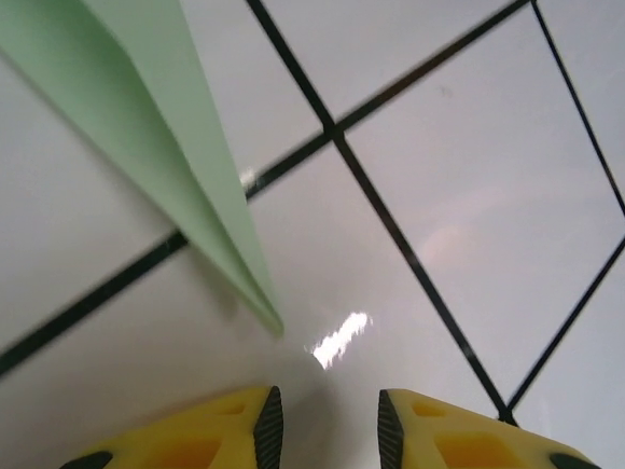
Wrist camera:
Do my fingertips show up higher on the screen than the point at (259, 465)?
Yes.
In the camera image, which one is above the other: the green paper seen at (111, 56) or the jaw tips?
In the camera image, the green paper seen at (111, 56) is above the jaw tips.
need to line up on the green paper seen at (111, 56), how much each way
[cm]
Move 4.3 cm left and 7.0 cm up.
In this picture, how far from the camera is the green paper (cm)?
The depth is 8.3 cm.
